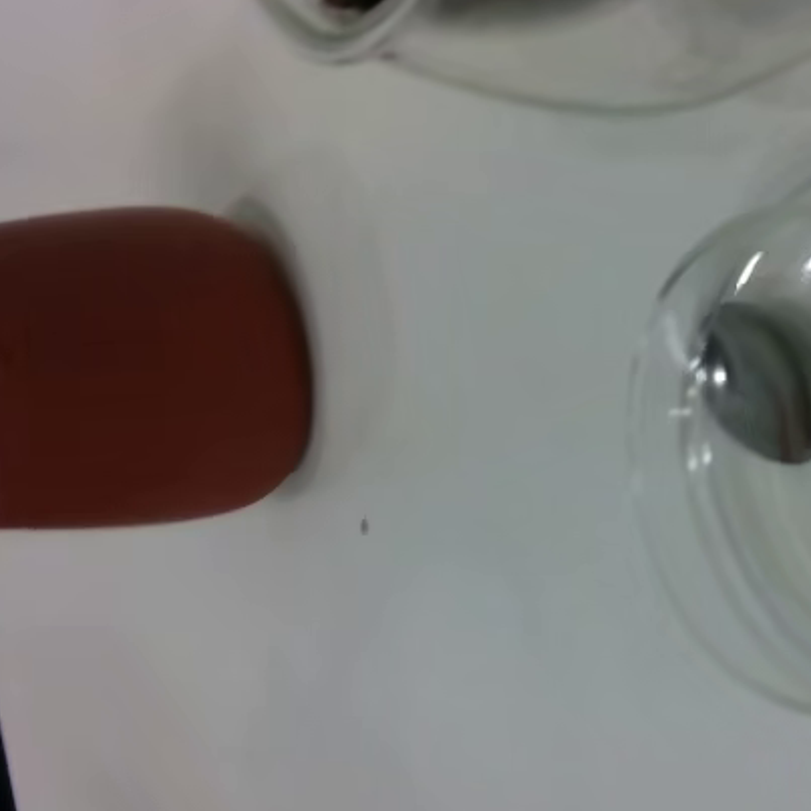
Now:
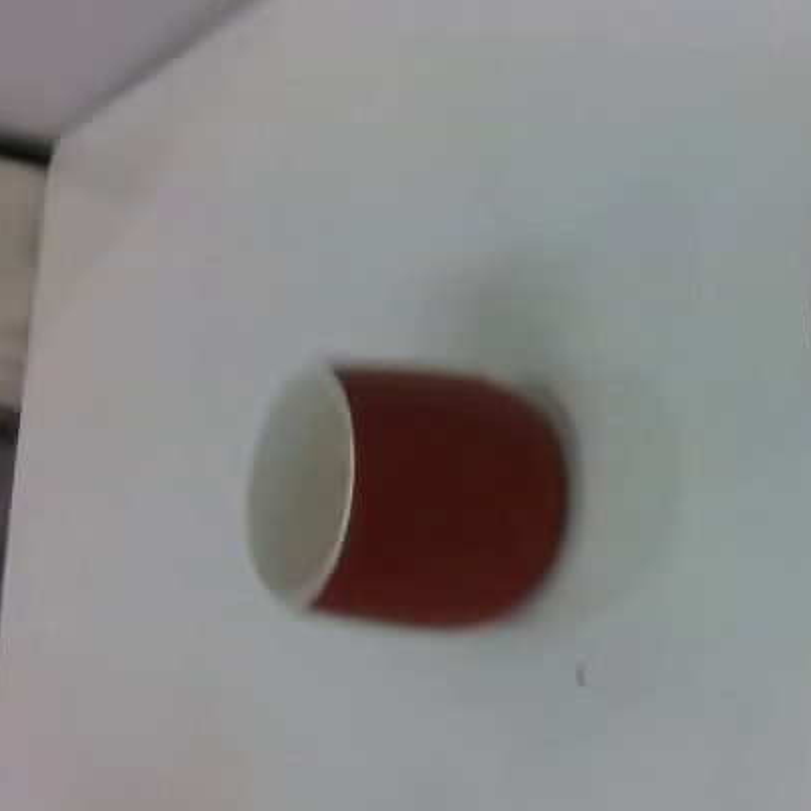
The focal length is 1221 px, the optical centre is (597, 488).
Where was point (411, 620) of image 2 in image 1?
[148, 519]
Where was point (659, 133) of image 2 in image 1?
out of view
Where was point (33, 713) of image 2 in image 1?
[18, 712]
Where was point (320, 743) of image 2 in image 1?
[200, 680]
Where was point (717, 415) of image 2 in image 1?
[401, 167]
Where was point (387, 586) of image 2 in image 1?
[77, 484]
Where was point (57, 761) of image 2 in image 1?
[44, 755]
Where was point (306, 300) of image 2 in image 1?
[72, 197]
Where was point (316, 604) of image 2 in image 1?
[5, 525]
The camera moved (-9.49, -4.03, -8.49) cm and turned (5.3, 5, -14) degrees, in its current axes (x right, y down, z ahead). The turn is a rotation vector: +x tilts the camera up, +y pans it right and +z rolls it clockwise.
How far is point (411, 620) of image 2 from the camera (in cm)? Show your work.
In image 1: (148, 519)
Lens distortion: small
With the camera's turn undone = (148, 519) rotated by (-5.3, -5, 14) degrees = (15, 507)
Shift in x = 15 - 411 = -396 px
Pixels from centre = 15 - 597 = -582 px
Depth = (focal length · move right - pixels from centre · move ahead) / shift = (1221 · (-9.49) - (-582) · (-8.49)) / (-396) = (-11587.29 - 4941.18) / (-396) = -16528.47 / (-396) = 41.7 cm
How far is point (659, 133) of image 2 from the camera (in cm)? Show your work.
In image 1: out of view, so can't triangulate
Estimated depth ≈ 42.0 cm
